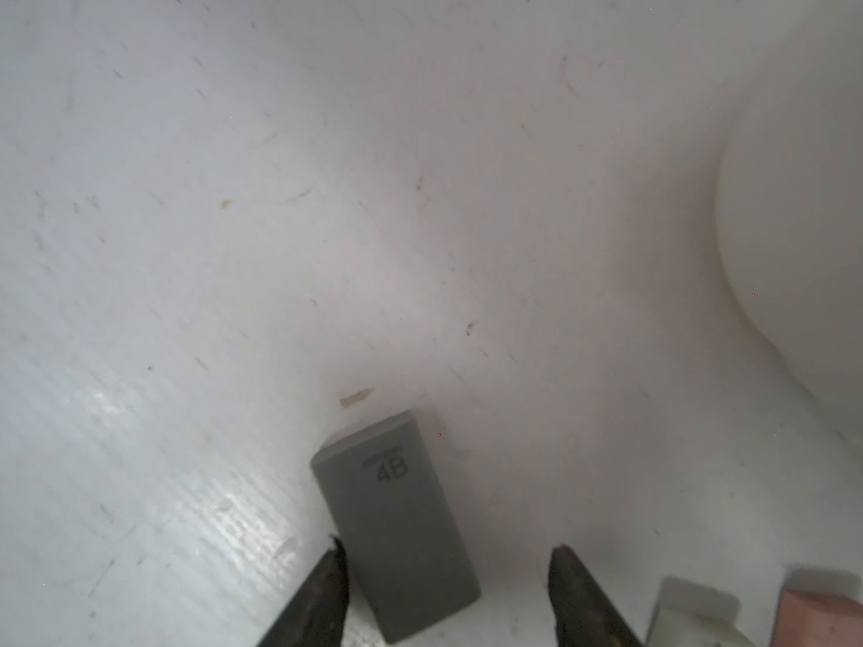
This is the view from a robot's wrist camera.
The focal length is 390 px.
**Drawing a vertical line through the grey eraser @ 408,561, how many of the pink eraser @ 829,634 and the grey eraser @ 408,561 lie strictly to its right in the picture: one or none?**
One.

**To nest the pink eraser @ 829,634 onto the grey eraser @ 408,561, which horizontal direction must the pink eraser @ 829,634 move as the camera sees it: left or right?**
Left.

